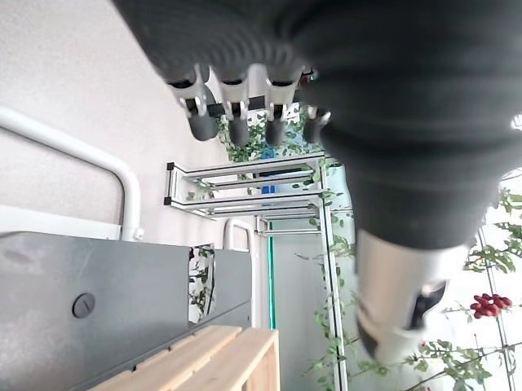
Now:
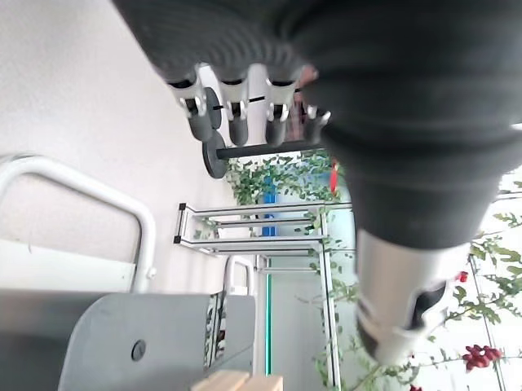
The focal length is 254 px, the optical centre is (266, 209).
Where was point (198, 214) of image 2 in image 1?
[189, 175]
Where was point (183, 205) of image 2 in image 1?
[172, 165]
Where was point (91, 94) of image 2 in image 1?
[48, 32]
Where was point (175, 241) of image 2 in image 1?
[166, 203]
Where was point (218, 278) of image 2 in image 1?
[216, 241]
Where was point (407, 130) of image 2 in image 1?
on the gripper
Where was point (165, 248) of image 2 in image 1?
[154, 209]
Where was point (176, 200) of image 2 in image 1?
[163, 160]
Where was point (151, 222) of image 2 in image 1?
[133, 181]
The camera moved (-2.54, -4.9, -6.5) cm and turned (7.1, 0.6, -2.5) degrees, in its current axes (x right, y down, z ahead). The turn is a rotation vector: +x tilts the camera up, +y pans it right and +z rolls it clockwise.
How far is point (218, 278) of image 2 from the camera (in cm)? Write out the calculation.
Match in image 1: (216, 241)
Lens distortion: small
Corrected for the turn = (216, 241) rotated by (-7.1, -0.6, 2.5) degrees = (210, 271)
Parallax in x = 210 - 218 = -8 px, too small to triangulate
Depth ~ 129.4 cm
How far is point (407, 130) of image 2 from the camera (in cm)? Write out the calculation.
Match in image 1: it moves with the camera, so can't triangulate
Depth ~ 5.6 cm
